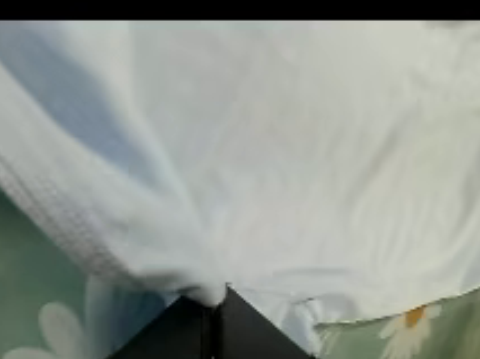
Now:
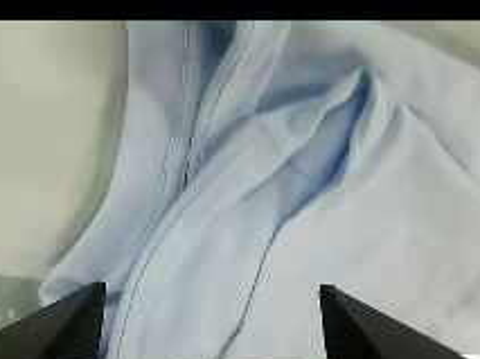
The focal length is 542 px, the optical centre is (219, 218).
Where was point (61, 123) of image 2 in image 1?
out of view
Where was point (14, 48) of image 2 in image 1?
out of view
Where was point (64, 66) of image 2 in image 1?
out of view
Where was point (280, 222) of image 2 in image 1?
out of view
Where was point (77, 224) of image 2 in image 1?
out of view
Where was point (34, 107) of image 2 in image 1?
out of view
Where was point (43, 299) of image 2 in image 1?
out of view
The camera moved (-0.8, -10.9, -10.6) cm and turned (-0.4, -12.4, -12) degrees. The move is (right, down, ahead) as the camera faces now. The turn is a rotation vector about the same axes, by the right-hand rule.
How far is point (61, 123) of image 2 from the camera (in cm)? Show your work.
Same point in image 1: out of view, so can't triangulate
Depth: about 20.7 cm
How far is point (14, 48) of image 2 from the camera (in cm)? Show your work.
Same point in image 1: out of view, so can't triangulate
Depth: about 18.9 cm
